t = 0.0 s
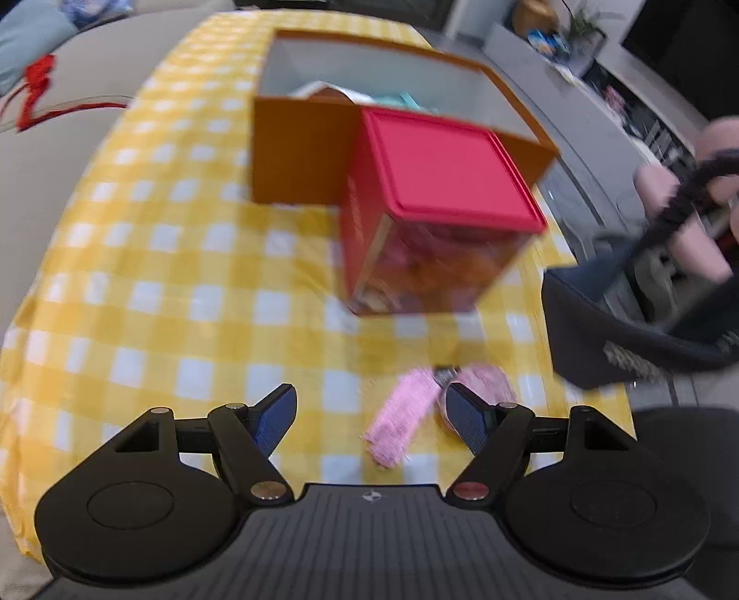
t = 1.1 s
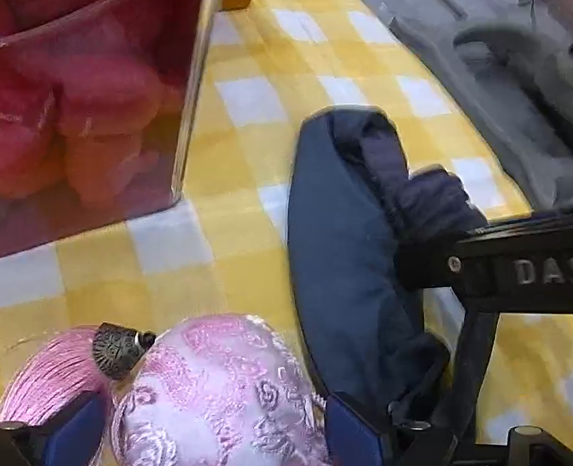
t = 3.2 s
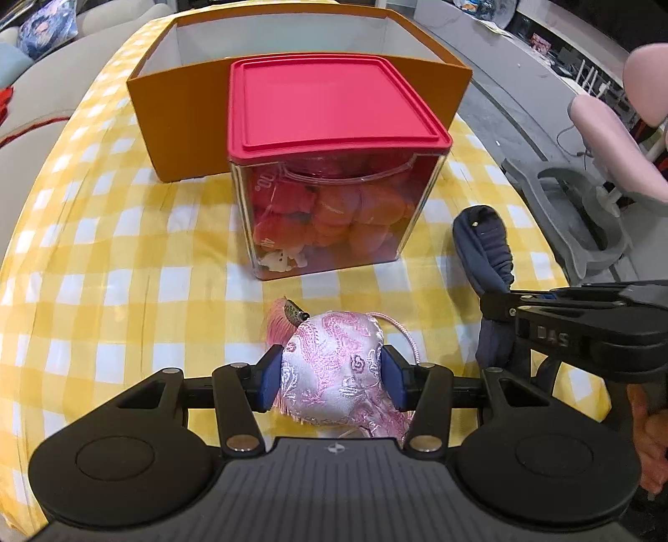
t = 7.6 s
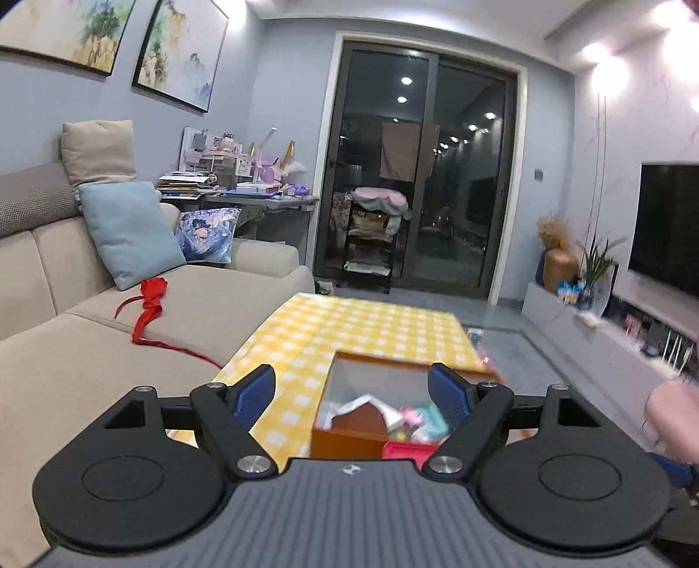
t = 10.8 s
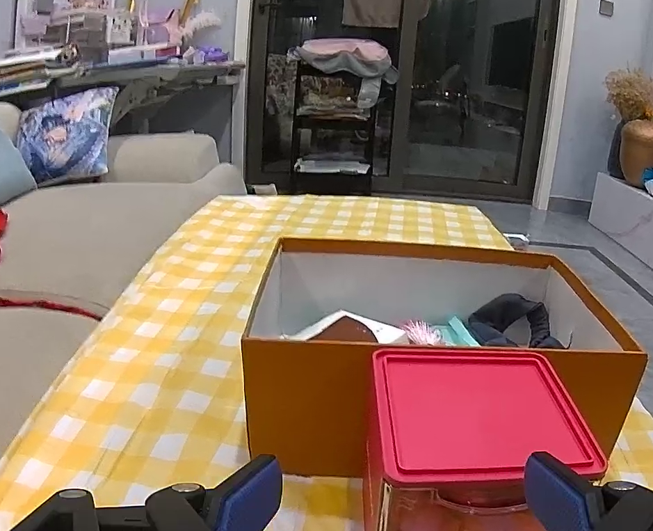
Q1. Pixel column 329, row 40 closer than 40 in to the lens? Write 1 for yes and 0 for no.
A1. 0

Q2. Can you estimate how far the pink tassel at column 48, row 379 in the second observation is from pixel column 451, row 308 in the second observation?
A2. approximately 6.4 in

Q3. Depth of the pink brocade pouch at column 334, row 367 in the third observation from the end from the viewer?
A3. approximately 5.1 in

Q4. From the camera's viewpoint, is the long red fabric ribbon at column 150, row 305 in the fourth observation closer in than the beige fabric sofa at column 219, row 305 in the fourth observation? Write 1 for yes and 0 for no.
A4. 1

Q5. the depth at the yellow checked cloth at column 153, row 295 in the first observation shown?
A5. approximately 9.5 in

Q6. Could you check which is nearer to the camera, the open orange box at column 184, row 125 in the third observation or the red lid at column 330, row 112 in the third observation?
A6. the red lid

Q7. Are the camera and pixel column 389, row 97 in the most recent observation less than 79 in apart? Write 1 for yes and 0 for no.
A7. 0

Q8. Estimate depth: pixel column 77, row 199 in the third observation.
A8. approximately 9.5 in

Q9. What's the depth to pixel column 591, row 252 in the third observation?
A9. approximately 27.9 in

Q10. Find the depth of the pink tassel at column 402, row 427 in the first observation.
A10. approximately 9.3 in

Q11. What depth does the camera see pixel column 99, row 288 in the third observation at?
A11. approximately 8.0 in

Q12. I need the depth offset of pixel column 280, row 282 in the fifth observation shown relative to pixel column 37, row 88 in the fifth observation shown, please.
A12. approximately -35.1 in

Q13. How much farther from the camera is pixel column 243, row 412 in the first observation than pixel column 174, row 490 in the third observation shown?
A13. 2.3 in

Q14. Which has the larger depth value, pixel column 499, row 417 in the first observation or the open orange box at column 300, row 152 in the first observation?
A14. the open orange box at column 300, row 152 in the first observation

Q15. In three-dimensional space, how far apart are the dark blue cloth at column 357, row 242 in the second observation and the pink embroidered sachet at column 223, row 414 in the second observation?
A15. approximately 3.8 in

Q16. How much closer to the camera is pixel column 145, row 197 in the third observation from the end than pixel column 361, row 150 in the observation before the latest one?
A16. 95.2 in

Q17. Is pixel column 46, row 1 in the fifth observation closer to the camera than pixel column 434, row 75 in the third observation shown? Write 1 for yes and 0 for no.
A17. 0

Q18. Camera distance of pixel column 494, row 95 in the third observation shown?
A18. approximately 50.1 in

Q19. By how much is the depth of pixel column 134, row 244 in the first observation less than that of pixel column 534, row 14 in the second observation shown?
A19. 37.6 in

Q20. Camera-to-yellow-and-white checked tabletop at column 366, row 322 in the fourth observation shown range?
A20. approximately 38.8 in

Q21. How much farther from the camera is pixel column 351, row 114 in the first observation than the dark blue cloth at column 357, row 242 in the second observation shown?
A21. 1.2 in

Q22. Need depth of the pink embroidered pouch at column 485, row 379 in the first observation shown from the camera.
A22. approximately 9.7 in

